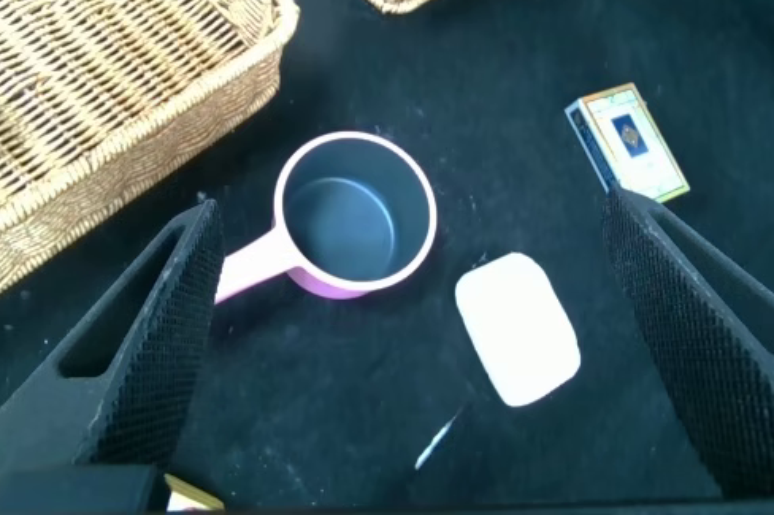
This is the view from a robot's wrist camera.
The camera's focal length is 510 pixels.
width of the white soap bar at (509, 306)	6.0 centimeters
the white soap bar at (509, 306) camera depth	31.4 centimeters
